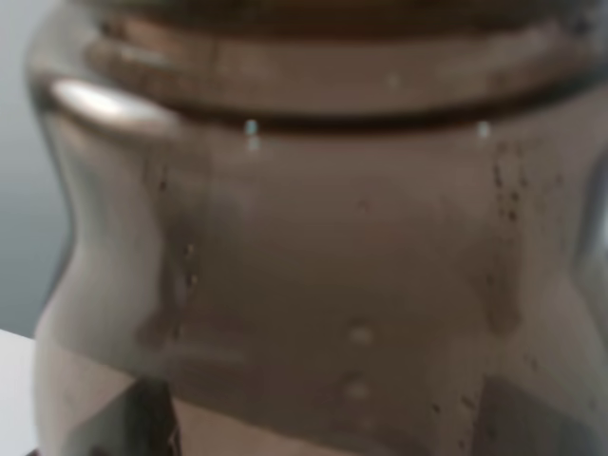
Operator: How long would a straight line from the surface at (39, 282) to the surface at (4, 271) be, in cm?
Robot: 3.0
Operator: Estimate the camera's range to the surface at (4, 271). [cm]
Robot: 49.9
Operator: How much distance separates the camera from the surface at (39, 282), in cm?
Robot: 50.3
Operator: Distance of the surface at (10, 224) from the lens, in cm?
Robot: 48.9
